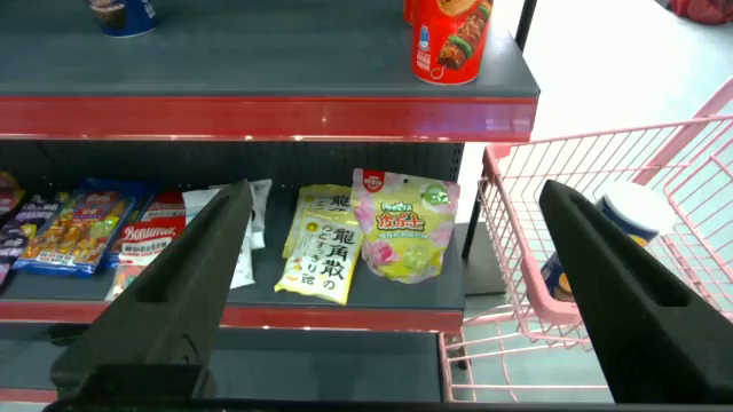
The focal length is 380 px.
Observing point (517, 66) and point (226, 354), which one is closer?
point (517, 66)

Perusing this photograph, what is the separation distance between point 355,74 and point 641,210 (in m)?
0.325

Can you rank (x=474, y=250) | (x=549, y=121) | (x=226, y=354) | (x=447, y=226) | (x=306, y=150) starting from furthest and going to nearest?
(x=549, y=121), (x=474, y=250), (x=226, y=354), (x=306, y=150), (x=447, y=226)

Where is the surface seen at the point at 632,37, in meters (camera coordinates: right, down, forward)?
(1.812, -1.166, 2.516)

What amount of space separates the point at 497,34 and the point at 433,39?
5.18 inches

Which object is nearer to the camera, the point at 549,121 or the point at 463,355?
the point at 463,355

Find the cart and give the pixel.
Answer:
(503, 229)

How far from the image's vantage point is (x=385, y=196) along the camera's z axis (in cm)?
59.8

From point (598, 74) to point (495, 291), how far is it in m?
1.835

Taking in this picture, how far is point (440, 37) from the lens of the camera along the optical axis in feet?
1.027

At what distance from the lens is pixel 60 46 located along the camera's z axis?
44.1 cm

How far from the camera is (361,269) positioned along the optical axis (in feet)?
2.287

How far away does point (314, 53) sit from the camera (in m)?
0.400

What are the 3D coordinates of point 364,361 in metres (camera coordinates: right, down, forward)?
(0.001, 0.394, 0.975)

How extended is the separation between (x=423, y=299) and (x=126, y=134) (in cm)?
50.0

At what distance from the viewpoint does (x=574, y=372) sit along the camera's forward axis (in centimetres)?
106.3

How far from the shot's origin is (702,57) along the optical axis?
7.699ft

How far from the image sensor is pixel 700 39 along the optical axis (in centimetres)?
248.5
